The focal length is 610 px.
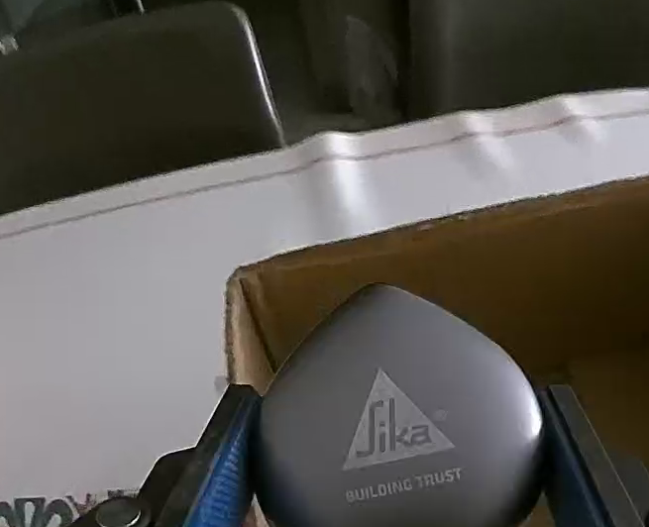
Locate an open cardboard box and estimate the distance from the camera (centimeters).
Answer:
(612, 265), 26.7 centimeters

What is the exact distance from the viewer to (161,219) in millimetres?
516

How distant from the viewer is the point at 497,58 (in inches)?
26.64

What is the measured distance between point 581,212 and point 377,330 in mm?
163

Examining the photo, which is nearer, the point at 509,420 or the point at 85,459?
the point at 509,420

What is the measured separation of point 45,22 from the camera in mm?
1328

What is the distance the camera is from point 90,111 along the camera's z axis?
56.6cm

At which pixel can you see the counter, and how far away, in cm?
(57, 305), 46.9 cm

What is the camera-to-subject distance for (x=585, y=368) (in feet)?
1.09

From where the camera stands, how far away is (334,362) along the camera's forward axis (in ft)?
0.35

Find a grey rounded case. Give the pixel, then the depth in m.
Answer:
[399, 444], 0.097 m

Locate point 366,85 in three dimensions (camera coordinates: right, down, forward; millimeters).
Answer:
(114, -513, 1708)

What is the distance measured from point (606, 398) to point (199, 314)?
0.929ft

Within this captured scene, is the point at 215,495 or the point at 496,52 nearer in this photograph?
the point at 215,495

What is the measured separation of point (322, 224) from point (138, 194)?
18.6 cm

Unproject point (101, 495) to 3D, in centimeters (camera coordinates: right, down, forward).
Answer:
(-14.5, 14.7, 35.2)

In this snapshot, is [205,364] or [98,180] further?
[98,180]

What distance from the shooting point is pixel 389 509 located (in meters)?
0.09

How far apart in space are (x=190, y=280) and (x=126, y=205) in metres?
0.13

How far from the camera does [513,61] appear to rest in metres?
0.68
